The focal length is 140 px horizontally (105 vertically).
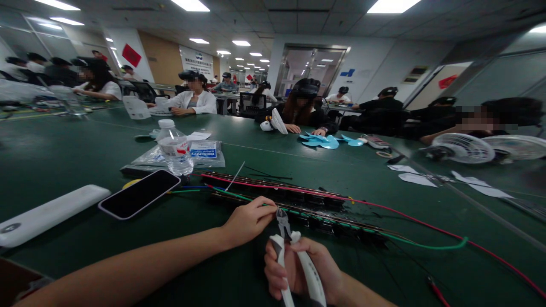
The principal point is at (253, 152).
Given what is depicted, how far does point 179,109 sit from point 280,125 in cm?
84.1

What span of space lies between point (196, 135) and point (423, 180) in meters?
1.082

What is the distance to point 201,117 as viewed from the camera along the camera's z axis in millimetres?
1290

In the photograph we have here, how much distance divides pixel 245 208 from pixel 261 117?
95.6 centimetres

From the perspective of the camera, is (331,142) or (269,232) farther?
(331,142)

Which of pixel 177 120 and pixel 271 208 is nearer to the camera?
pixel 271 208

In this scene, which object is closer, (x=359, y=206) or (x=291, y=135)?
(x=359, y=206)

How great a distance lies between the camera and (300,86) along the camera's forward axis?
0.966 metres

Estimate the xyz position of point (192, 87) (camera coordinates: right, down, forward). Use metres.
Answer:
(-0.644, -0.923, 1.454)

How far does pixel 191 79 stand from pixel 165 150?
4.887 ft

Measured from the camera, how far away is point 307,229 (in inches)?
12.23

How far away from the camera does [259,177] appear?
467 millimetres

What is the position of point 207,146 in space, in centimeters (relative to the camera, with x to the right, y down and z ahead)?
(-20.2, -4.0, 60.4)

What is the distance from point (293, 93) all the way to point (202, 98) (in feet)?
3.225

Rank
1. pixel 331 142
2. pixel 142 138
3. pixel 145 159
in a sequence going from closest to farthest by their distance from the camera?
pixel 145 159 → pixel 142 138 → pixel 331 142

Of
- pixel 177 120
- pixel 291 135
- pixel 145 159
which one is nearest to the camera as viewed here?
pixel 145 159

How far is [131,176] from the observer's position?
45.1 centimetres

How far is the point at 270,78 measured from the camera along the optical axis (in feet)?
17.878

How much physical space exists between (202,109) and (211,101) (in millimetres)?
243

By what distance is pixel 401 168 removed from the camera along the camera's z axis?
0.617m

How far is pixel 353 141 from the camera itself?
2.814 feet

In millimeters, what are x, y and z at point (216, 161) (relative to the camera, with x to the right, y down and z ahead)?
(-140, 45, 520)

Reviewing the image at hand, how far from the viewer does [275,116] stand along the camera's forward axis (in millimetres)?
813
